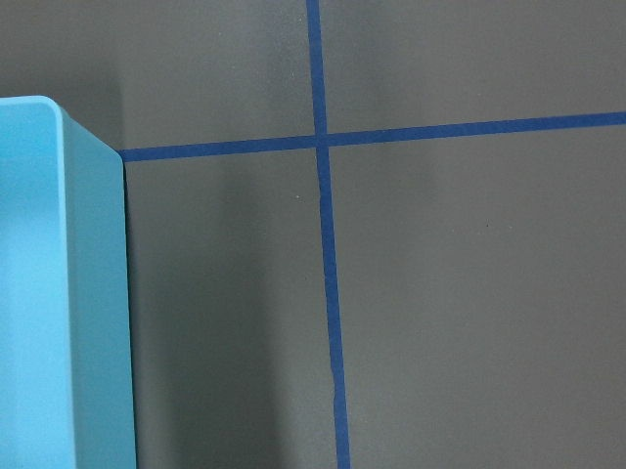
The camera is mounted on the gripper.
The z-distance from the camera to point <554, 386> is 36 cm.
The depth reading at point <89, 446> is 28 cm.
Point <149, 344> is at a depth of 37 cm.
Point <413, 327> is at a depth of 36 cm.
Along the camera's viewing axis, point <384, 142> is 37 cm out.
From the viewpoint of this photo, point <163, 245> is 37 cm away.
